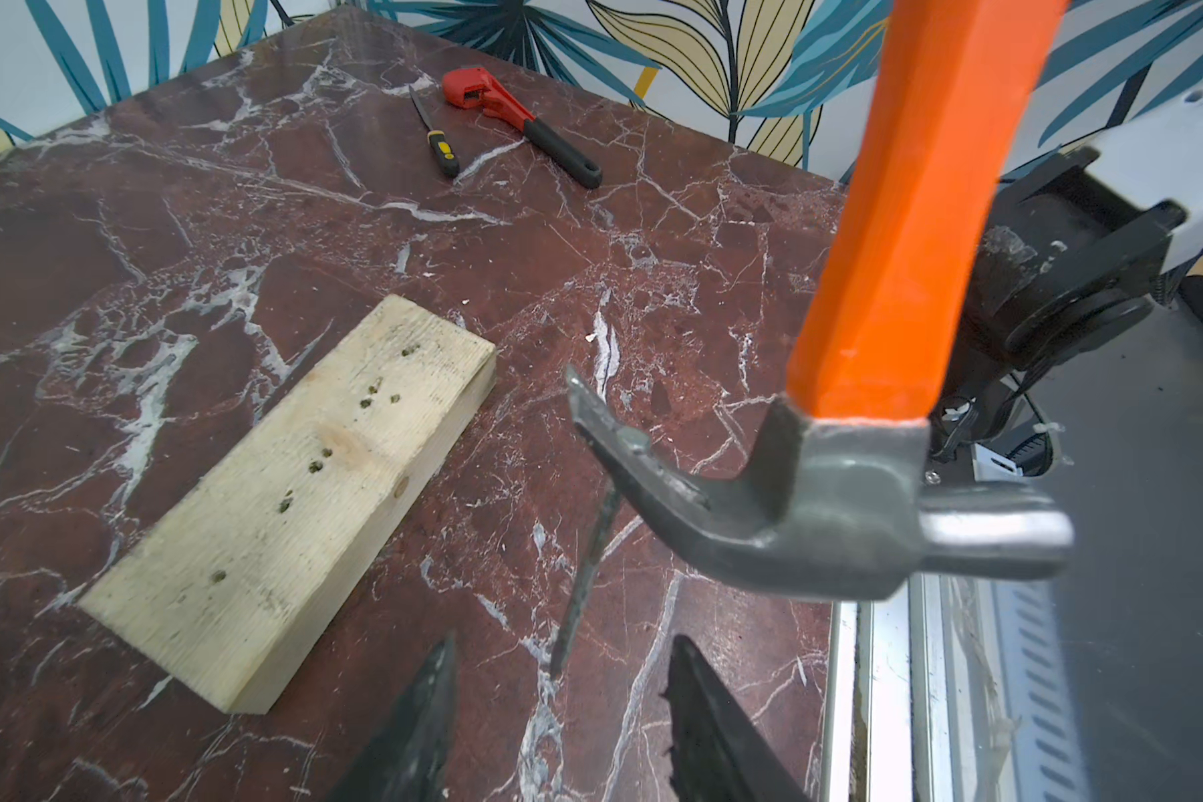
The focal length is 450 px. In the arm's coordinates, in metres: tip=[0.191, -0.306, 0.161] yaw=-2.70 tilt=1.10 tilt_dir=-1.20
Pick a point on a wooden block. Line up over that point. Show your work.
Wooden block: at (224, 597)
Where the gripper would land: (519, 706)
Gap right in the picture: about -0.129 m
Gap up in the picture: about 0.033 m
Picture right, in the arm's axes = (cos(yaw), sin(yaw)) = (cos(-2.70), sin(-2.70)) = (-0.904, -0.427)
Picture up, in the arm's axes = (-sin(yaw), cos(yaw)) = (0.427, -0.904)
Move = gap right * picture right + gap up * picture up = -0.129 * (-0.904, -0.427) + 0.033 * (0.427, -0.904) = (0.131, 0.025) m
New position = tip + move = (0.191, -0.306) + (0.131, 0.025) = (0.322, -0.281) m
Length of the move = sqrt(0.131^2 + 0.025^2) = 0.133 m
Already lined up (within 0.02 m)? 0.133 >= 0.02, so no
